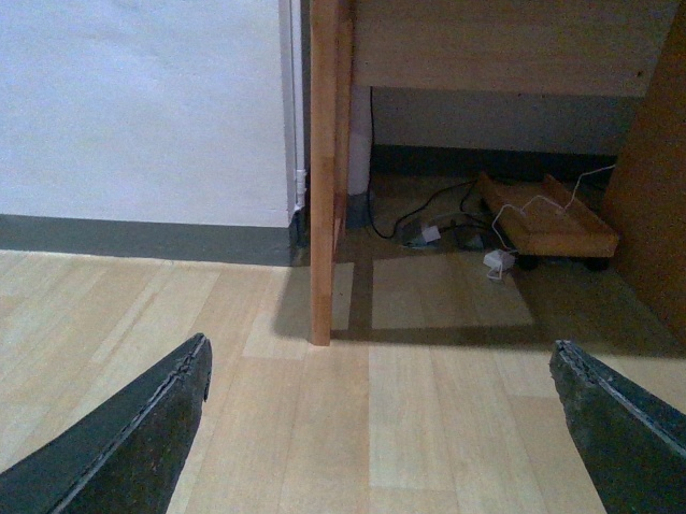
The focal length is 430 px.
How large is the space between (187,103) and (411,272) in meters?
0.658

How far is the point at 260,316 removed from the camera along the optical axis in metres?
0.913

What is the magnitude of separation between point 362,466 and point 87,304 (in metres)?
0.706

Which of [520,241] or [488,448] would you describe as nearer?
[488,448]

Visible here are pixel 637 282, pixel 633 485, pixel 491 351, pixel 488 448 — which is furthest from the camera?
pixel 637 282

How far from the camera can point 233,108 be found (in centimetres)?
97.1

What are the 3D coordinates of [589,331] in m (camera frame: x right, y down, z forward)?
(0.523, 0.158, 0.902)

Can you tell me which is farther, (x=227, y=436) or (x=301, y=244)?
(x=301, y=244)

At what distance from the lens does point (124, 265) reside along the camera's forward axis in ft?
3.590

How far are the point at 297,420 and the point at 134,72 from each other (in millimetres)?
806

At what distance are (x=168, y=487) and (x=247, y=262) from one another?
43.29 inches

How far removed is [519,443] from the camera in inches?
25.82

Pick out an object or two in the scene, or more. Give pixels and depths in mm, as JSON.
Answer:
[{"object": "floor", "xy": [451, 430], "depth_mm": 676}]

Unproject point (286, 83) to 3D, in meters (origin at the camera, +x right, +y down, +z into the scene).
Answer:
(-0.125, -0.385, 0.953)

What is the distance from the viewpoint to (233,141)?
1014 mm

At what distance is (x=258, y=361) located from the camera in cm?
80.2

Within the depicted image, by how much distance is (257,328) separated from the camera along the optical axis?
2.896ft

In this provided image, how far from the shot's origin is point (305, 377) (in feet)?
2.527
